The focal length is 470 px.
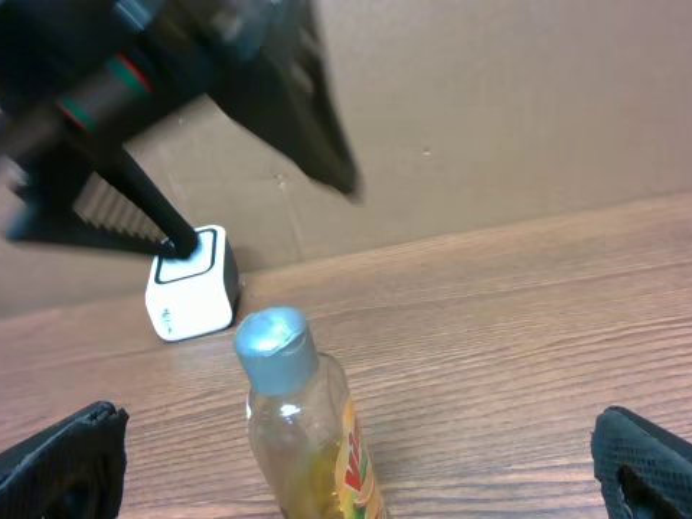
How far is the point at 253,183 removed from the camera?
0.629m

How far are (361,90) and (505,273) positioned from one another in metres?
0.274

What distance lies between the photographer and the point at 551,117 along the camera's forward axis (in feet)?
1.797

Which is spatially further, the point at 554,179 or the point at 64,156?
the point at 554,179

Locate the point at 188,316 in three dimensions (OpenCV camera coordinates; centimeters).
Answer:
(-17.6, 6.4, 53.3)

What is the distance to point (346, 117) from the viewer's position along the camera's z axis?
57.7 centimetres

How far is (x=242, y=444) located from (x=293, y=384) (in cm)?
20.7

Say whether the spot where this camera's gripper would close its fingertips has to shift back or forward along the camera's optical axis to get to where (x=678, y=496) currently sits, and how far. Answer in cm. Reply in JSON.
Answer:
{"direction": "back", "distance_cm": 2.7}

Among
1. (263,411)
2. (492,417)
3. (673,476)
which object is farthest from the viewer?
(492,417)

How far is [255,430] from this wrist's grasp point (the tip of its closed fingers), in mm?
120

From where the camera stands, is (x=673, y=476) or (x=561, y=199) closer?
(x=673, y=476)

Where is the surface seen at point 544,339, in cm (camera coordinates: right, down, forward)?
(16.8, 6.8, 38.6)

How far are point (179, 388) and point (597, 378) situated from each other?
14.57 inches

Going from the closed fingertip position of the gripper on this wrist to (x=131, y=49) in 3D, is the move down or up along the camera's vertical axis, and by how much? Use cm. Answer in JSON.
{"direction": "up", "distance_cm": 9.1}

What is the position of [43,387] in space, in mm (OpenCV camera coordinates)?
(-331, 140, 528)

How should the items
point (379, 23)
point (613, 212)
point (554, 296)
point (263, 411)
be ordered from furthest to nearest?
1. point (613, 212)
2. point (379, 23)
3. point (554, 296)
4. point (263, 411)

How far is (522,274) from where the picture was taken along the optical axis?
0.488 m

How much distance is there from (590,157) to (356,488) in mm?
515

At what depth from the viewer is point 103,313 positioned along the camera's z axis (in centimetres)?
67.8

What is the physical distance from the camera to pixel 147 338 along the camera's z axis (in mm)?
573

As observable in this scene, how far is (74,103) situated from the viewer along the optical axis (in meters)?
0.141

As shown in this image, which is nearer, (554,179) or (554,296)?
(554,296)

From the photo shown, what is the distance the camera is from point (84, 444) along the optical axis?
8.4 centimetres

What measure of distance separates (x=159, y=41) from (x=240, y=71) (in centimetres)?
2.2

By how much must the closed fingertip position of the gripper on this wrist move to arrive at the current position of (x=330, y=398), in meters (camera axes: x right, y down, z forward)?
(-0.011, 0.026, 0.109)

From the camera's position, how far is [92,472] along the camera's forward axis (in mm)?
87

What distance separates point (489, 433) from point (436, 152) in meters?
0.369
